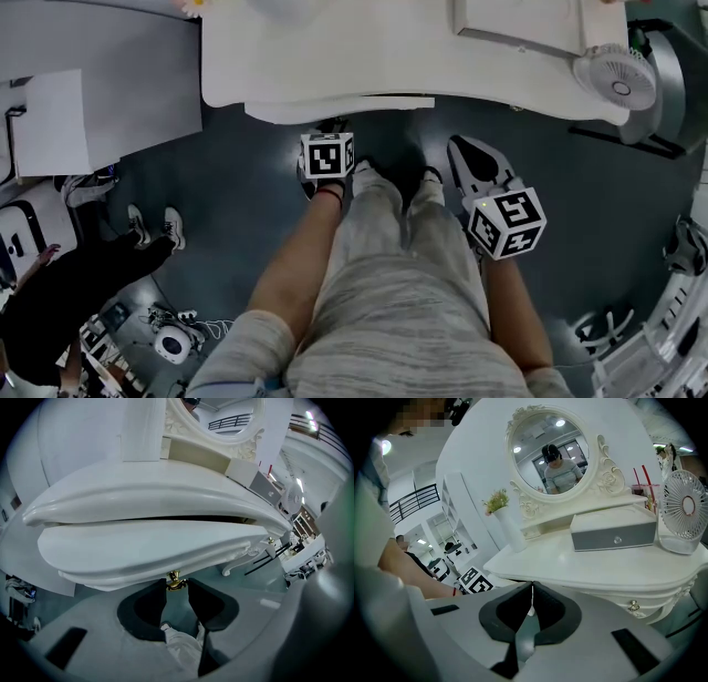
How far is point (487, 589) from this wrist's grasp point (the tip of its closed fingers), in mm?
171

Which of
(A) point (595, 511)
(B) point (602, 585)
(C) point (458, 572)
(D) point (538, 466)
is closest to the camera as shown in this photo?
(B) point (602, 585)

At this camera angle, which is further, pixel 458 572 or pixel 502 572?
pixel 458 572

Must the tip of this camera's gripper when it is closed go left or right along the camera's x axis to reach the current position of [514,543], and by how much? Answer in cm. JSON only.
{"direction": "left", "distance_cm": 8.7}

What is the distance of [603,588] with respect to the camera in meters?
0.13

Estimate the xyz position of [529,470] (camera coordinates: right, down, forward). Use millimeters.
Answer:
(-19, -461, 457)

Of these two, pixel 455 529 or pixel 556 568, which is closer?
pixel 556 568

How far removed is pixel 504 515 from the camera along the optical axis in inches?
15.23

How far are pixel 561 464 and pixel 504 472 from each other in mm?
423

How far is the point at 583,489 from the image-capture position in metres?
0.36

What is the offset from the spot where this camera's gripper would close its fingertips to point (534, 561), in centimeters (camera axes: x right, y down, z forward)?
(1.5, 2.7, 20.8)

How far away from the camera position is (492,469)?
0.56 meters

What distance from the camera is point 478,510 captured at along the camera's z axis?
3.196 feet

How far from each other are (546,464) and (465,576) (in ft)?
2.19

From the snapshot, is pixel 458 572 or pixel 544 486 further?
pixel 458 572

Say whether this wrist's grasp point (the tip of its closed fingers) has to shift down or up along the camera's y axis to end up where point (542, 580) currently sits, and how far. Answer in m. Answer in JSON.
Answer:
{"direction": "down", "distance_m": 0.063}

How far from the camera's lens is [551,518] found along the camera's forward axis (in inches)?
17.01

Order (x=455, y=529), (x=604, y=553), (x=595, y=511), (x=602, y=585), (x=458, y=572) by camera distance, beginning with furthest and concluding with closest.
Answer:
(x=455, y=529)
(x=458, y=572)
(x=595, y=511)
(x=604, y=553)
(x=602, y=585)

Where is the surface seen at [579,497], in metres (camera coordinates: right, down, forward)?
(0.259, -0.230, 0.392)

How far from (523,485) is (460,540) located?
1.64m

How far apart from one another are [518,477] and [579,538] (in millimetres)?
552

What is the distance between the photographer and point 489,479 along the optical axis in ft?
2.08

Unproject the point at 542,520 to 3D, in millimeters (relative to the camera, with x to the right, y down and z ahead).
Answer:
(57, -116, 473)

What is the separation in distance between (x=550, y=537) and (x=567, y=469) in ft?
1.34

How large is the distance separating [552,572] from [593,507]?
31.5 cm

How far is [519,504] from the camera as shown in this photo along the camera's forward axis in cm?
61.6

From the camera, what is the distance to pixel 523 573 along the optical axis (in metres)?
0.28
